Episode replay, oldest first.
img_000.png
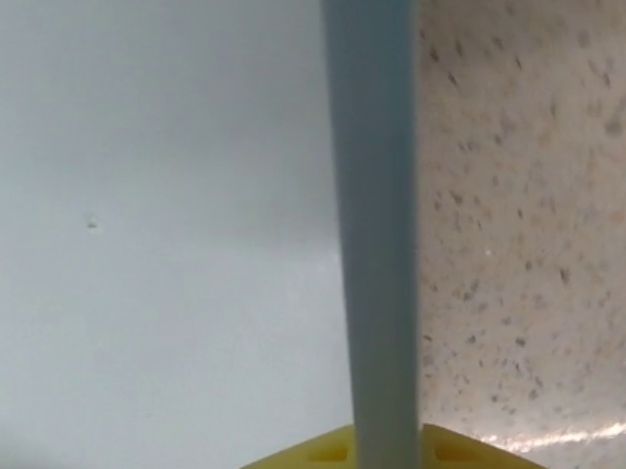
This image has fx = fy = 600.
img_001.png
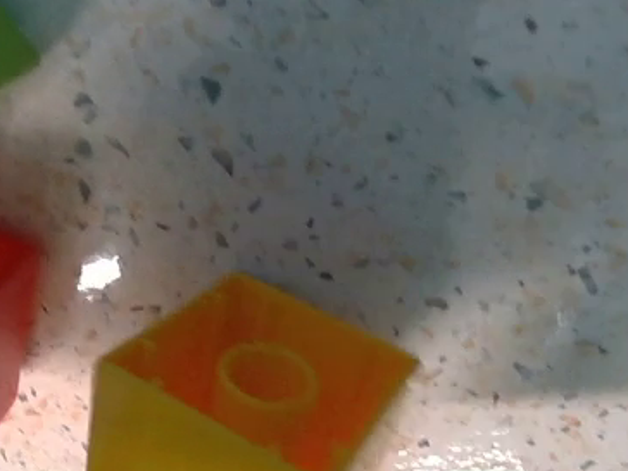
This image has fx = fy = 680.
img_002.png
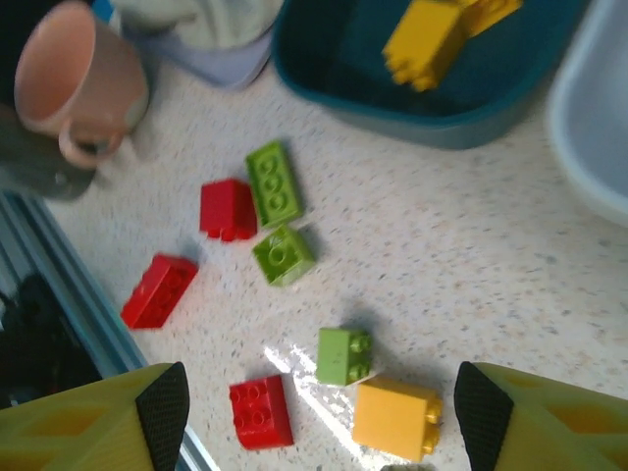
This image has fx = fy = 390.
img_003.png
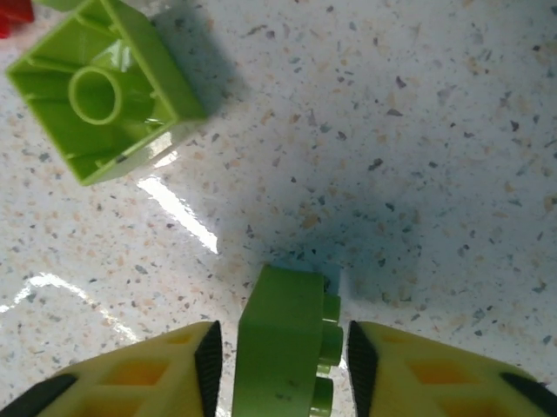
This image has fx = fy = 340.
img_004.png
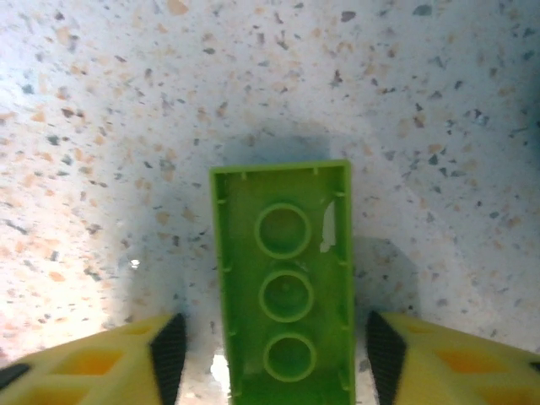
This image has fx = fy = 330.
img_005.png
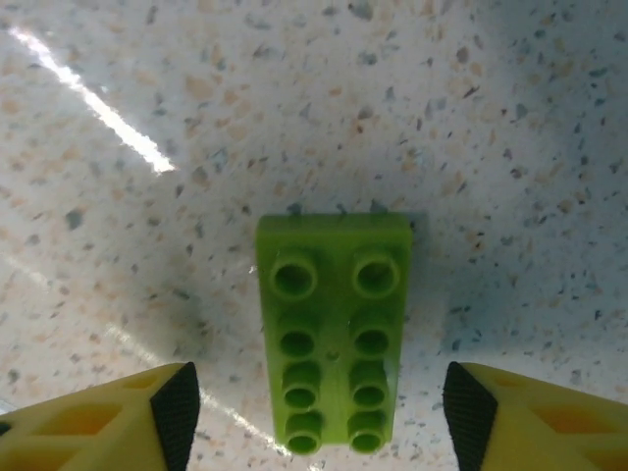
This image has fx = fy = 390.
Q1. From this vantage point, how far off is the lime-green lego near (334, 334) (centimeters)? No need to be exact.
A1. 9

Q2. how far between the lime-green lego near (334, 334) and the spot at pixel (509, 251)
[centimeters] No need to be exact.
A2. 4

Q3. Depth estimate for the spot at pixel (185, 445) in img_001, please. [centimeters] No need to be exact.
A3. 8

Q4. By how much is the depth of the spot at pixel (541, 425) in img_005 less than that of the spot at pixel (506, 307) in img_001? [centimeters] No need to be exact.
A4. 4

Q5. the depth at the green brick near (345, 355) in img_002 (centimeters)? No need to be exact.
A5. 22

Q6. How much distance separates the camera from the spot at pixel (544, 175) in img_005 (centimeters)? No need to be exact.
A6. 8

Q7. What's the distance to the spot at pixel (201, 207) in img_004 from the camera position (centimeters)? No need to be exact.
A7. 9

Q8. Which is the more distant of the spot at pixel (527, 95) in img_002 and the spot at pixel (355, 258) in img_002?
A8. spot at pixel (355, 258) in img_002

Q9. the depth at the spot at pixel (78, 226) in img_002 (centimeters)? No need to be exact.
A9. 41

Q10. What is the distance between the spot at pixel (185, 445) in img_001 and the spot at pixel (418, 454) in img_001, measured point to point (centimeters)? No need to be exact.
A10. 5

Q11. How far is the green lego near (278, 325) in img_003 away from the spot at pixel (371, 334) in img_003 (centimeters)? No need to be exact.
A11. 2

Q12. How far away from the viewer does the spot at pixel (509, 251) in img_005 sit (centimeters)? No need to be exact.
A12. 9

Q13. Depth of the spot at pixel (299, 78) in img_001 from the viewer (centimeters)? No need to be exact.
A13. 9

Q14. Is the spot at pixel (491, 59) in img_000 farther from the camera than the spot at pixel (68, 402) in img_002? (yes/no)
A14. Yes.

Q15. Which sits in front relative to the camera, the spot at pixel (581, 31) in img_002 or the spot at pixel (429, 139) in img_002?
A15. spot at pixel (581, 31) in img_002

